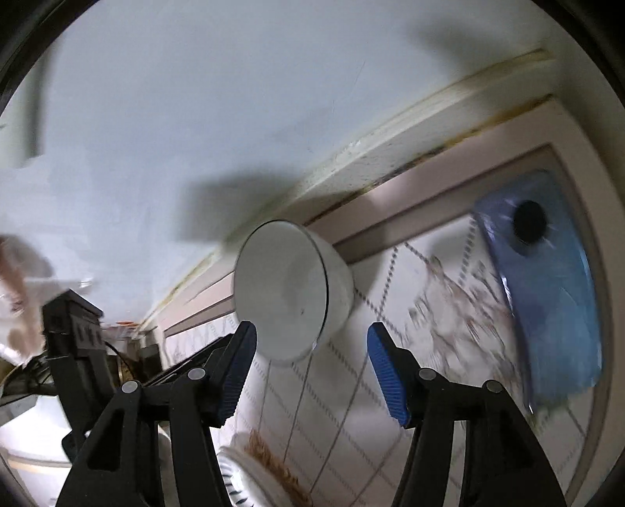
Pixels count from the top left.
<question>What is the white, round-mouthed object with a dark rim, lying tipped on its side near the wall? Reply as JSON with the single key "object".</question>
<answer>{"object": "cup"}</answer>
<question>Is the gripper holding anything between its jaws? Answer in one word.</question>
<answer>No</answer>
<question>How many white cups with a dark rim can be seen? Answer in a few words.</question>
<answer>Just one</answer>
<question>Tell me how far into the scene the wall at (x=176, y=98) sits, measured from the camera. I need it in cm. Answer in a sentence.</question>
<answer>The camera sees the wall at (x=176, y=98) at a depth of 8.3 cm.</answer>
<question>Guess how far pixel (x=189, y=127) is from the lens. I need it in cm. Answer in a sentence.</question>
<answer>Seen from the camera, pixel (x=189, y=127) lies at a depth of 10.4 cm.</answer>
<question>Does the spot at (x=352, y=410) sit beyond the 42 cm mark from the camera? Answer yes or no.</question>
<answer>No.</answer>
